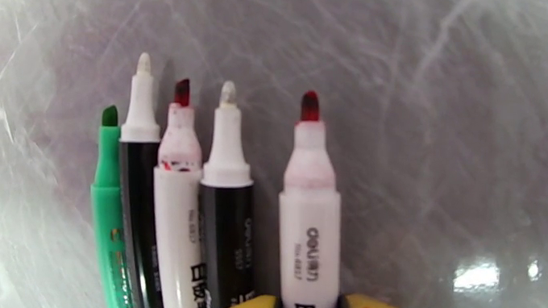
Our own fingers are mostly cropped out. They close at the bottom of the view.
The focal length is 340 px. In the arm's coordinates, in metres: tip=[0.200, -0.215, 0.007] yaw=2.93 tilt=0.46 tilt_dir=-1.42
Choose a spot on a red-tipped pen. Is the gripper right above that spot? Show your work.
Red-tipped pen: at (309, 210)
Spot straight below the gripper: (320, 307)
Gap right in the image ≈ -0.001 m
Gap up in the image ≈ 0.033 m
Image right, in the arm's axes = (cos(yaw), sin(yaw)) = (cos(2.93), sin(2.93)) = (-0.978, 0.210)
Image up, in the arm's axes = (-sin(yaw), cos(yaw)) = (-0.210, -0.978)
Move = gap right × image right + gap up × image up = -0.001 × (-0.978, 0.210) + 0.033 × (-0.210, -0.978) = (-0.006, -0.032) m
Goal = tip + move = (0.200, -0.215) + (-0.006, -0.032) = (0.194, -0.247) m
Length of the move = √((-0.006)² + (-0.032)²) = 0.033 m
Lined up (within 0.02 m)? 0.033 ≥ 0.02, so no
